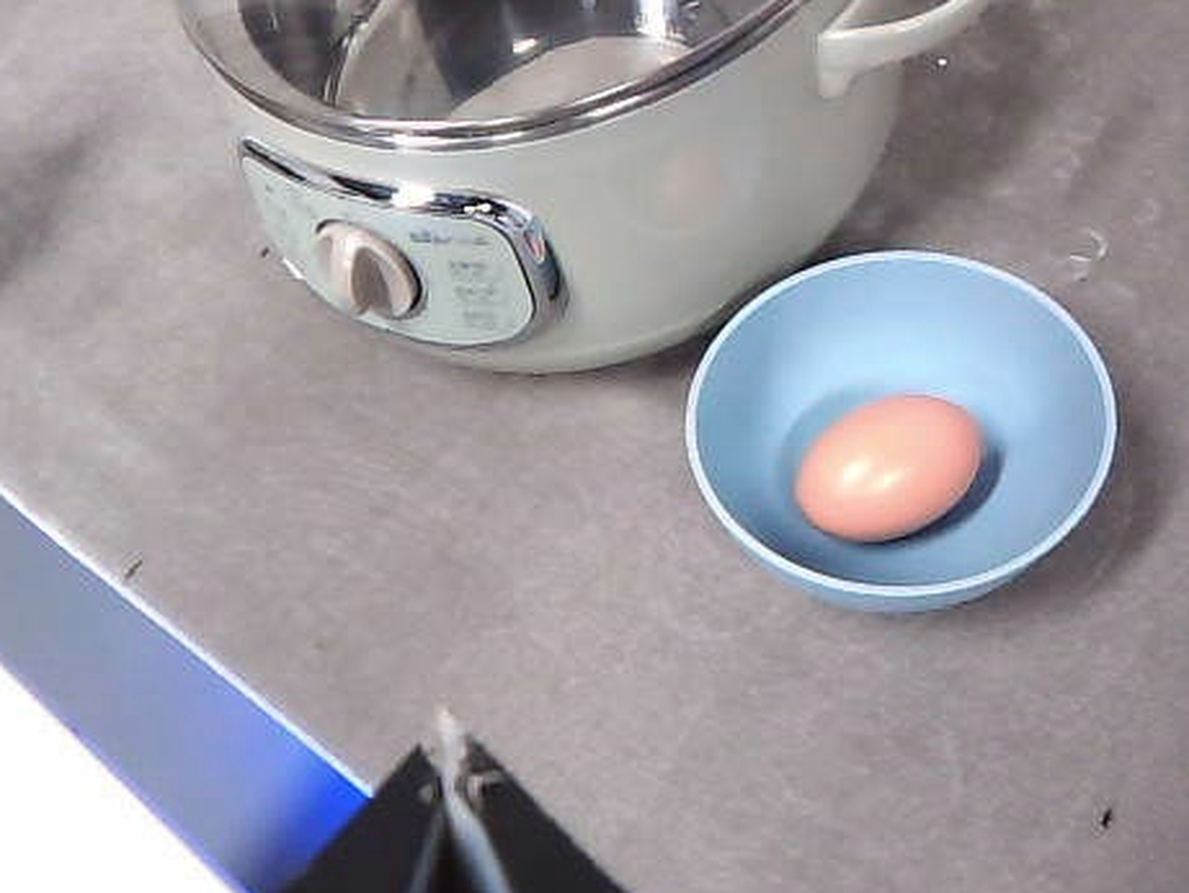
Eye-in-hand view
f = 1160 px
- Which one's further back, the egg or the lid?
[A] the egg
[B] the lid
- [B]
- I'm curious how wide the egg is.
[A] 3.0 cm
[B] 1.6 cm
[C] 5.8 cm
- [C]
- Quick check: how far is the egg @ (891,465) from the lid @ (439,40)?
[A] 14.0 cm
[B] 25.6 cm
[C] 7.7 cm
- [B]
